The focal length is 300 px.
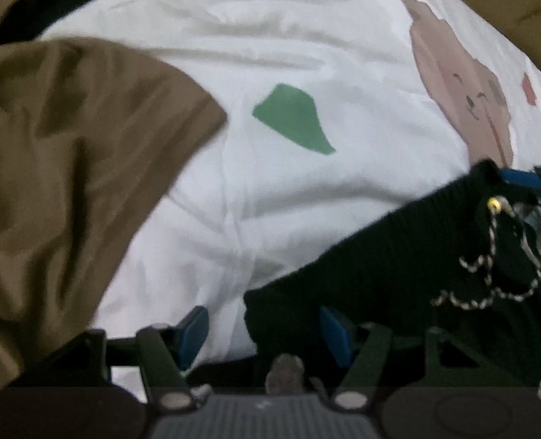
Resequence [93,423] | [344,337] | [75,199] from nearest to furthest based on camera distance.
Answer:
[93,423], [344,337], [75,199]

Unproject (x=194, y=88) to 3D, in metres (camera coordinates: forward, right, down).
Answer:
(0.160, -0.044, -0.078)

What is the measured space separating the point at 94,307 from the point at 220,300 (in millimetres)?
79

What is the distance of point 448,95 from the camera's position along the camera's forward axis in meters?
0.244

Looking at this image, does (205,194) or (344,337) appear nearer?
(344,337)

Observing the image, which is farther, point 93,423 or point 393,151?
point 393,151

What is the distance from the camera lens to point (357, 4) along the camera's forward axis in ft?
0.660

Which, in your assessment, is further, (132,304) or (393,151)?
(393,151)

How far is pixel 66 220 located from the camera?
137 mm

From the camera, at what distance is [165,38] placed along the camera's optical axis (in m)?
0.159

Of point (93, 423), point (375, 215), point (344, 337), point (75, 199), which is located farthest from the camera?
point (375, 215)

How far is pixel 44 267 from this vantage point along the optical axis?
13.2cm

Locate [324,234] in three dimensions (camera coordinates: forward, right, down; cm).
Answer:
(20.3, 3.7, 1.0)

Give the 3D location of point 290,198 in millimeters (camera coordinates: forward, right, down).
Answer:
(197, 13, -14)

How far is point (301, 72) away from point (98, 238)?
172 mm

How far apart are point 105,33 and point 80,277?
0.526ft

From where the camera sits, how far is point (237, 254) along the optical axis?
0.606 feet

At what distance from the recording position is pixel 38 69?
0.119 metres

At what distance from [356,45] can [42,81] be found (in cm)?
22.1

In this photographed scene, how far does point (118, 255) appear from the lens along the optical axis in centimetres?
15.9

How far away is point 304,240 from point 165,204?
0.093 m

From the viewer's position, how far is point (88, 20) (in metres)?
0.150

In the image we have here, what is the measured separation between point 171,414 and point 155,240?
13.2 centimetres
